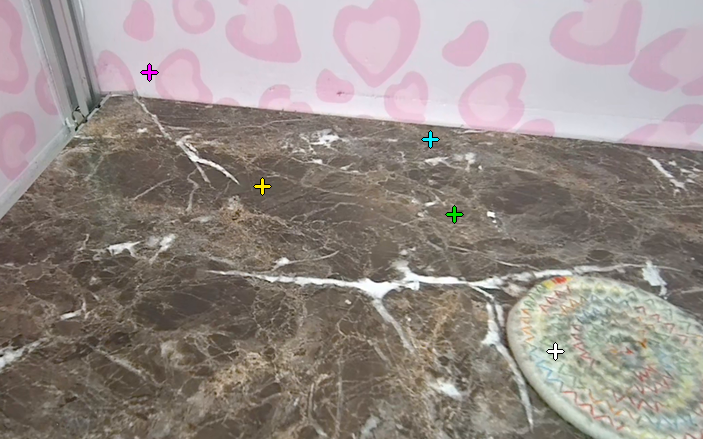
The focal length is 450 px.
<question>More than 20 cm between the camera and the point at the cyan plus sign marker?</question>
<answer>Yes</answer>
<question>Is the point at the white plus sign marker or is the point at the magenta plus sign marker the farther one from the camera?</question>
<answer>point at the magenta plus sign marker</answer>
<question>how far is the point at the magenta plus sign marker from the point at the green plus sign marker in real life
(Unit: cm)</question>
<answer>32.6</answer>
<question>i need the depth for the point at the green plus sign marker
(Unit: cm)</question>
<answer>34.1</answer>
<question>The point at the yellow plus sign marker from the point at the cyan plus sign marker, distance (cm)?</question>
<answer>15.8</answer>
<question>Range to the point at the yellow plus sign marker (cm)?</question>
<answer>33.7</answer>
